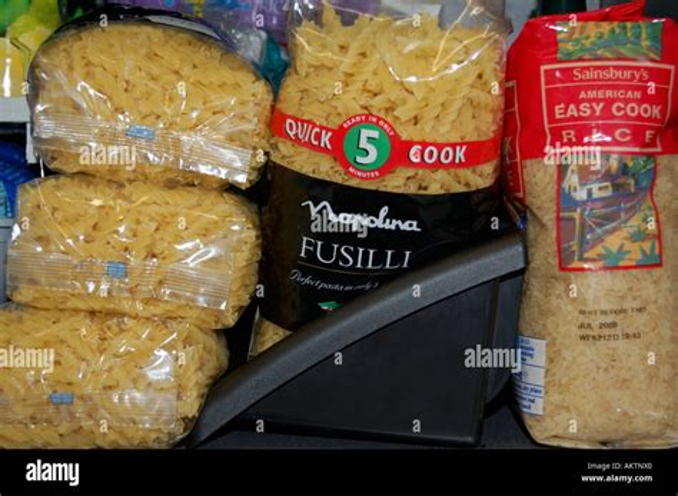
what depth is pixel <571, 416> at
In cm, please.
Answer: 88.9
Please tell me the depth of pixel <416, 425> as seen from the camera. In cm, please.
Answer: 89.6
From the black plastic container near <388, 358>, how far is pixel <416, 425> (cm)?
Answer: 4.5
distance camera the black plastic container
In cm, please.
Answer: 89.3
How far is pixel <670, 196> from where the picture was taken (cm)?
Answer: 89.6
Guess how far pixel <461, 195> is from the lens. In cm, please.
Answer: 90.5
